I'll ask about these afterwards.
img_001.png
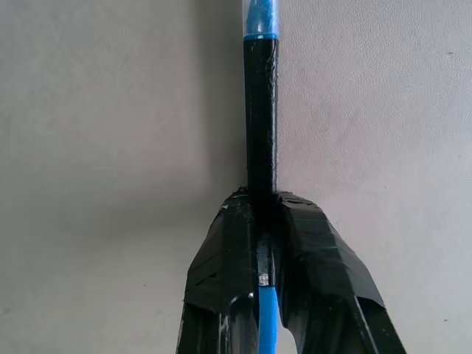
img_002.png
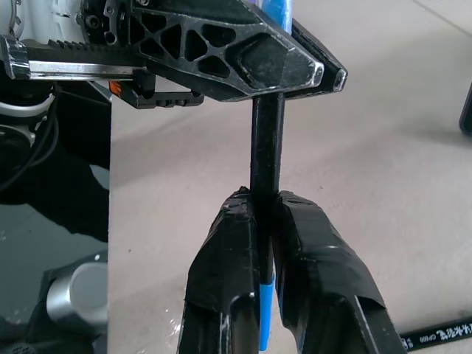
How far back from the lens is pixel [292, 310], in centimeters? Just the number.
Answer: 6.4
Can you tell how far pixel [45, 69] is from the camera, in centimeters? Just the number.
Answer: 9.1
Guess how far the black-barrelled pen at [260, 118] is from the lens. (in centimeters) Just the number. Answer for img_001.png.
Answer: 8.1
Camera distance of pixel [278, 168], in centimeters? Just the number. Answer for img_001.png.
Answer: 9.5
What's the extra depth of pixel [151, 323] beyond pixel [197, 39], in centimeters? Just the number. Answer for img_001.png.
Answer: 2.9
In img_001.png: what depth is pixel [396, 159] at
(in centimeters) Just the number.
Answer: 10.7
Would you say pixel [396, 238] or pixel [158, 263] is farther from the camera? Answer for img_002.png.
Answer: pixel [158, 263]
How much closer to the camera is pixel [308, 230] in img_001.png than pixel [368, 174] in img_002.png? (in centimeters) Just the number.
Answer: 16.1
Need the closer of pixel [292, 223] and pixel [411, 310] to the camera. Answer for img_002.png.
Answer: pixel [292, 223]
